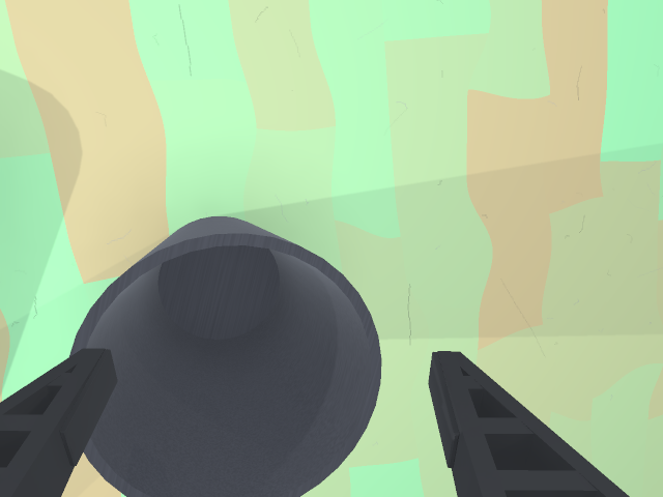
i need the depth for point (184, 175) Roughly 21.4 centimeters from the viewpoint.
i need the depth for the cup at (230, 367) Roughly 20.9 centimeters from the viewpoint.
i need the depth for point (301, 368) Roughly 18.7 centimeters from the viewpoint.
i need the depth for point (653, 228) Roughly 27.3 centimeters from the viewpoint.
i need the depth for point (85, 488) Roughly 23.3 centimeters from the viewpoint.
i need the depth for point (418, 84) Roughly 22.8 centimeters from the viewpoint.
